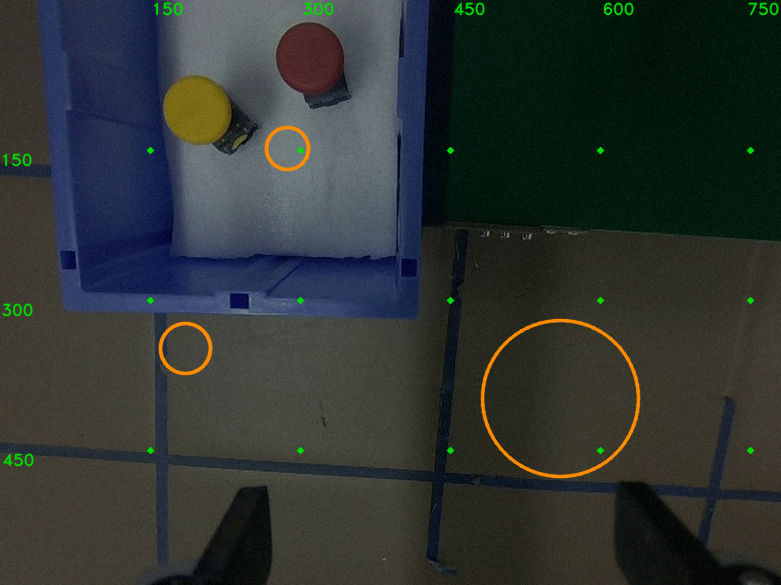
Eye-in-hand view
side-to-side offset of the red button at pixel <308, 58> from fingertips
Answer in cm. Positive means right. -6.2
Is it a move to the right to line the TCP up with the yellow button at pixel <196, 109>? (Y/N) N
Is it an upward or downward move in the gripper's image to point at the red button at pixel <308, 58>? up
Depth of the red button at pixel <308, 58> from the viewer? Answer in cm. 31.9
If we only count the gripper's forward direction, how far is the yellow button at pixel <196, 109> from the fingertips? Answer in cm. 18.1
